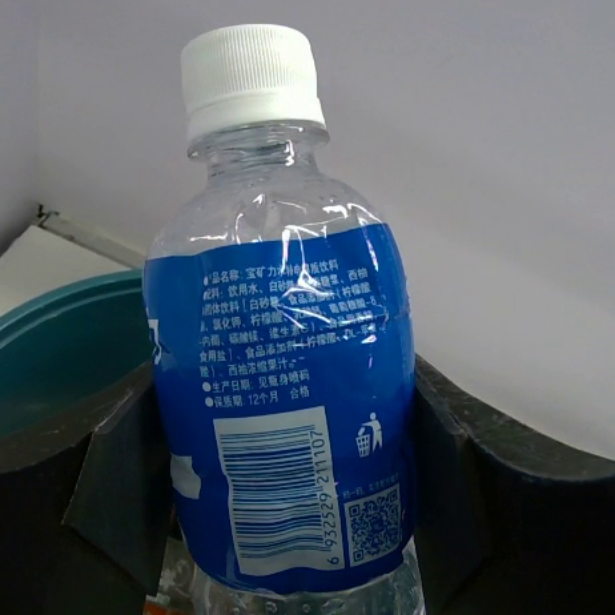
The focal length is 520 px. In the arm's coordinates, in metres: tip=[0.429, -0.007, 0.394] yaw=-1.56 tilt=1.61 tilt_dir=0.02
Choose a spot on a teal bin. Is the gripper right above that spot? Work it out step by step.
Teal bin: pixel (64, 345)
Where the gripper would land: (292, 359)
Error right in the image: about -0.076 m
Error up in the image: about 0.072 m
Image right, in the arm's axes = (cos(yaw), sin(yaw)) = (cos(-1.56), sin(-1.56)) = (0.011, -1.000)
Image up, in the arm's axes = (-sin(yaw), cos(yaw)) = (1.000, 0.011)
Move = error right * image right + error up * image up = -0.076 * (0.011, -1.000) + 0.072 * (1.000, 0.011) = (0.071, 0.077) m
Target = tip + move = (0.429, -0.007) + (0.071, 0.077) = (0.500, 0.070) m
Distance to move = sqrt(0.071^2 + 0.077^2) = 0.105 m
Lined up (within 0.02 m)? 0.105 >= 0.02, so no
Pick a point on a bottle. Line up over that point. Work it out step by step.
Bottle: pixel (277, 302)
Where the gripper would land: (292, 359)
Error right in the image: about -0.020 m
Error up in the image: about -0.024 m (as if seen from straight overhead; perspective puts the point's pixel above the landing spot)
Image right, in the arm's axes = (cos(yaw), sin(yaw)) = (cos(-1.56), sin(-1.56)) = (0.011, -1.000)
Image up, in the arm's axes = (-sin(yaw), cos(yaw)) = (1.000, 0.011)
Move = error right * image right + error up * image up = -0.020 * (0.011, -1.000) + (-0.024) * (1.000, 0.011) = (-0.024, 0.020) m
Target = tip + move = (0.429, -0.007) + (-0.024, 0.020) = (0.405, 0.013) m
Distance to move = sqrt((-0.024)^2 + 0.020^2) = 0.031 m
Already lined up (within 0.02 m)? 0.031 >= 0.02, so no
